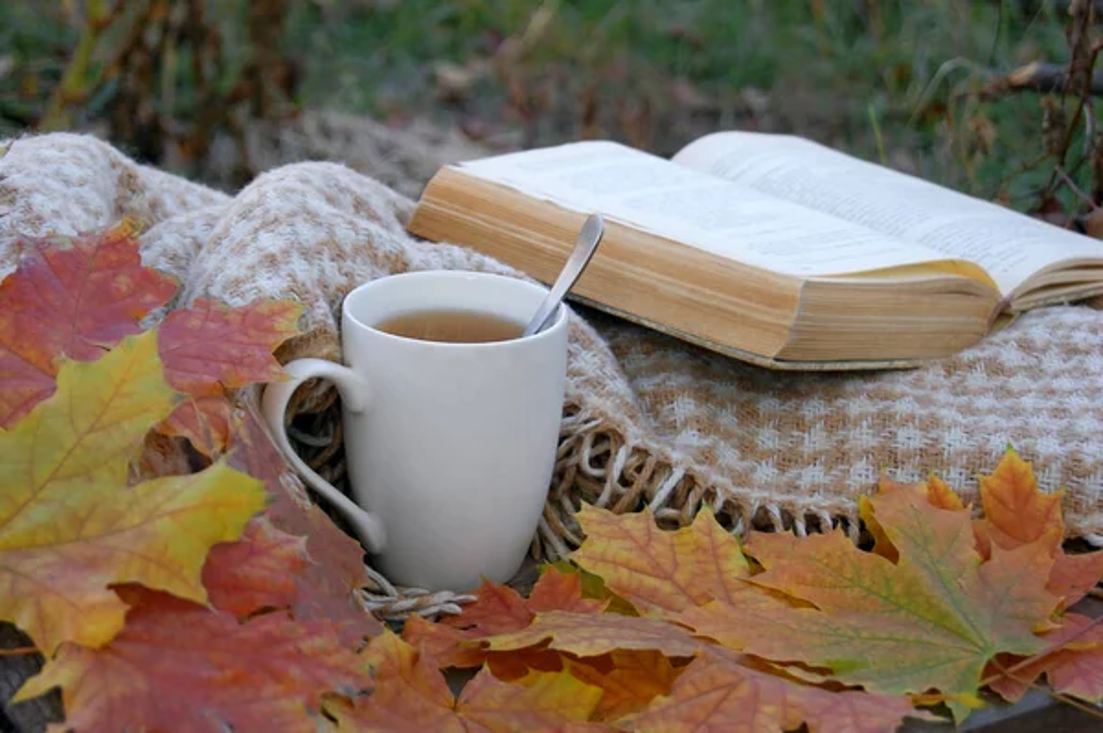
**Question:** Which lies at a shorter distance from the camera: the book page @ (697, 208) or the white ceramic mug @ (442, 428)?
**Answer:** Closer: the white ceramic mug

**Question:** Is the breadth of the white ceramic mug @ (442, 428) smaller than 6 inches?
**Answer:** Yes

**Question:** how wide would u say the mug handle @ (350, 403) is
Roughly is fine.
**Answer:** Roughly 3 centimetres.

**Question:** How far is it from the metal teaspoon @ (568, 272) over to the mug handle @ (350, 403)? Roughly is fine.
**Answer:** About 9 centimetres.

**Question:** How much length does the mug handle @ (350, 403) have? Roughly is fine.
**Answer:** Best guess, 7 centimetres.

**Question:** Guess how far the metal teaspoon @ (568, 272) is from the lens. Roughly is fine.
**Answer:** The camera is 67 centimetres from the metal teaspoon @ (568, 272).

